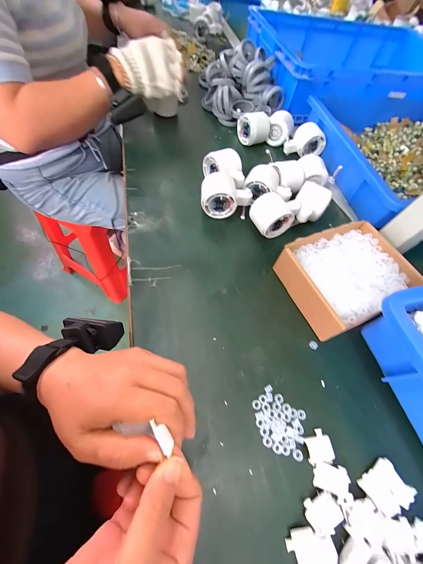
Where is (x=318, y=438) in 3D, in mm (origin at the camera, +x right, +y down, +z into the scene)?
(116, 170, 246)

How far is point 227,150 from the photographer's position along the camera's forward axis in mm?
408

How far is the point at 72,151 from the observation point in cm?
55.3

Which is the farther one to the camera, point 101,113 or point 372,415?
point 101,113

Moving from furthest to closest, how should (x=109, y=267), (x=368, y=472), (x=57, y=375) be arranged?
(x=109, y=267), (x=368, y=472), (x=57, y=375)

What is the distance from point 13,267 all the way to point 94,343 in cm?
127.5

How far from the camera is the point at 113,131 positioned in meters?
0.604

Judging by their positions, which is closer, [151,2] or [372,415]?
[372,415]

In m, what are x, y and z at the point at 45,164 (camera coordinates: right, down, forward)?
(-0.394, -0.279, 0.537)

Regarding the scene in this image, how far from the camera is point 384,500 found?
0.226 m

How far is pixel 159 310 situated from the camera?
0.298 metres

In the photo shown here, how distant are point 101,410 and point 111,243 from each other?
0.912 meters

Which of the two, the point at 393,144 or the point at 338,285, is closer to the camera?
the point at 338,285

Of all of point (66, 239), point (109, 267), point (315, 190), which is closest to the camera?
point (315, 190)

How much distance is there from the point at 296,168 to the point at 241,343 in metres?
0.340

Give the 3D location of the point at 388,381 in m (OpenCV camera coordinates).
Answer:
(0.210, 0.117, 0.268)

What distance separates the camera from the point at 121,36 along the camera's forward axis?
59.4cm

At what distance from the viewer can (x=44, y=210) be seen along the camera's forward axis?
62.5 cm

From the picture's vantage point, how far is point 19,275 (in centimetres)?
113.9

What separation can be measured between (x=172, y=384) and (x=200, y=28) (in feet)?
3.726

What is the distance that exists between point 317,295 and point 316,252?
0.253ft

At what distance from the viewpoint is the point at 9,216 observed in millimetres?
1315

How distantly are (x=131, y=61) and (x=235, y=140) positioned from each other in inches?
10.32
